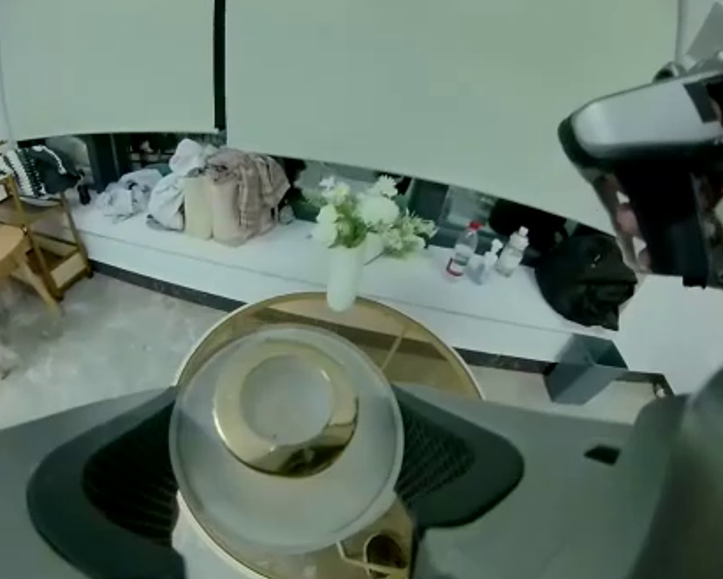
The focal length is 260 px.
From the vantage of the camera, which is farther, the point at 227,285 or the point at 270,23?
the point at 227,285

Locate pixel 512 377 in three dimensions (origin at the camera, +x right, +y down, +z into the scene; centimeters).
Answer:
(68.3, 39.2, 116.5)

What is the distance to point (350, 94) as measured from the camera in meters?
0.75

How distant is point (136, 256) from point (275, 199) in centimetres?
76.2

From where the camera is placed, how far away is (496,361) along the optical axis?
1154 millimetres

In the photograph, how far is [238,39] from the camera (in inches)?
23.85

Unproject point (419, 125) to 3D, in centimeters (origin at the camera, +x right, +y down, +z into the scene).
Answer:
(21.9, -53.8, 81.9)

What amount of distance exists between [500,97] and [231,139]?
38.47 inches

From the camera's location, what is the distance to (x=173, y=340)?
0.94 meters

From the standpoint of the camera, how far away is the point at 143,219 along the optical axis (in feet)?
2.89

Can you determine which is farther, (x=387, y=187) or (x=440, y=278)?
(x=440, y=278)

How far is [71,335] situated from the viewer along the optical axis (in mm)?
751

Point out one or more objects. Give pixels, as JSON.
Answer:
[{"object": "container", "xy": [285, 421]}]

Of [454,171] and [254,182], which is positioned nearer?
[254,182]

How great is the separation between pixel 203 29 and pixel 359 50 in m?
0.56

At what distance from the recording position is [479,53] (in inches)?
26.26

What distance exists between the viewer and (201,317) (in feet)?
3.51

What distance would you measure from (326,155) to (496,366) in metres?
1.13
